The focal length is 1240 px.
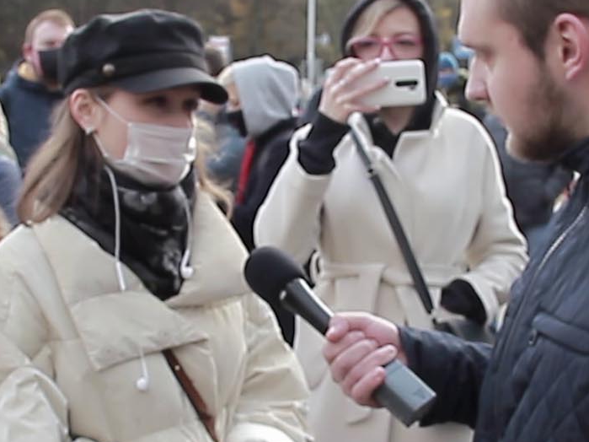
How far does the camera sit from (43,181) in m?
2.54

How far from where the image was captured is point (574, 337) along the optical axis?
5.27ft

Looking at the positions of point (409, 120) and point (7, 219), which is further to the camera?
point (7, 219)

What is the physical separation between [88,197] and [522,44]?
113cm

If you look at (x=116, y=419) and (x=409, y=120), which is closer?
(x=116, y=419)

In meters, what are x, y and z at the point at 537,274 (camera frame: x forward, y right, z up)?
(1.82, 0.36, -0.08)

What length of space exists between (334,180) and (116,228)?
114 cm

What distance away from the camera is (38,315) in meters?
2.37

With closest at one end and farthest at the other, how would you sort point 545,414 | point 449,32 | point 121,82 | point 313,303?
point 545,414 → point 313,303 → point 121,82 → point 449,32

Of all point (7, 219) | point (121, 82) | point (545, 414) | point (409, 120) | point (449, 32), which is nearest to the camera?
point (545, 414)

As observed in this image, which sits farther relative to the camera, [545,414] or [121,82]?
[121,82]

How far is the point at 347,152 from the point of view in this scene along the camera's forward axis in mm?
3568

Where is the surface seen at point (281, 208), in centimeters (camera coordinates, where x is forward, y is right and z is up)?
(340, -4, 3)

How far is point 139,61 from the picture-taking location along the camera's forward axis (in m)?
2.54

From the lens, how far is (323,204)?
11.5 feet

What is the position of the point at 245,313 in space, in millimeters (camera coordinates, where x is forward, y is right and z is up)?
(2743, -108, -205)

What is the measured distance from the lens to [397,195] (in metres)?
3.50

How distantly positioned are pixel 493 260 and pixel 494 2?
6.51 feet

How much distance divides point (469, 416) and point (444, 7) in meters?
61.3

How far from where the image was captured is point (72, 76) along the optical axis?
259cm

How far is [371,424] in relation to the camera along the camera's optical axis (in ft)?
11.0

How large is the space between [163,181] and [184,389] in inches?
16.9

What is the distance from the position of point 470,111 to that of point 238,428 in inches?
247
